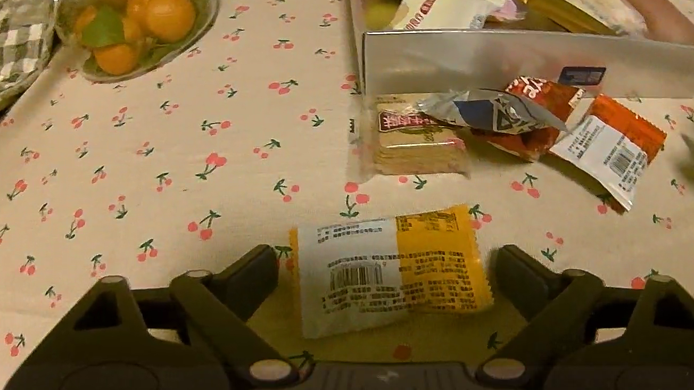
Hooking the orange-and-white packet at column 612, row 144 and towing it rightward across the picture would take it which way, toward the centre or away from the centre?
away from the centre
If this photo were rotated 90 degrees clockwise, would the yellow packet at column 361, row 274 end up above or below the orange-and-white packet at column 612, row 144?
above
